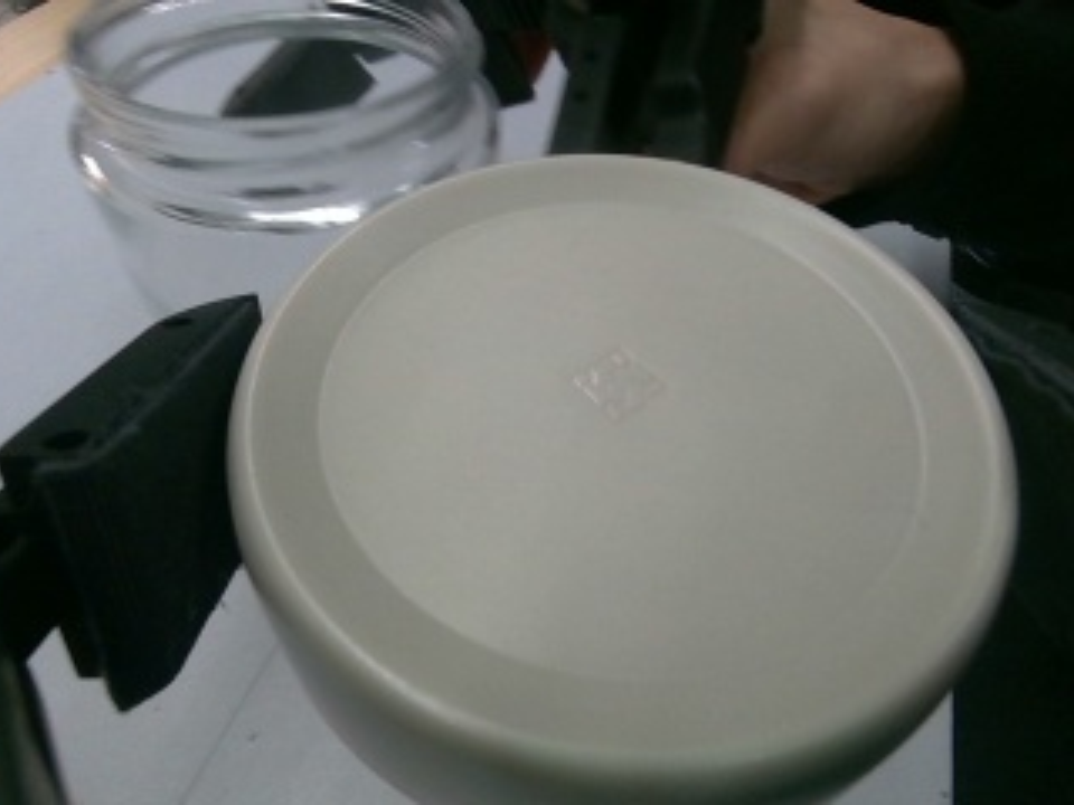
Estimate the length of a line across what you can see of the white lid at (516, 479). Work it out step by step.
Actual size ≈ 7.7 cm
Edge pixels: (233, 479), (1011, 479)
Apparent size = 1011 − 233 = 778 px
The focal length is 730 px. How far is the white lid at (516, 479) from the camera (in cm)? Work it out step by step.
Depth = focal length × actual size / apparent size = 730 × 7.7 / 778 = 7.2 cm
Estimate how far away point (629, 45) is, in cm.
16.0
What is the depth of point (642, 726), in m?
0.06
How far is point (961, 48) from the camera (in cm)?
20.5
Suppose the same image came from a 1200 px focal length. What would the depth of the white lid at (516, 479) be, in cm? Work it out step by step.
Depth = focal length × actual size / apparent size = 1200 × 7.7 / 778 = 11.9 cm
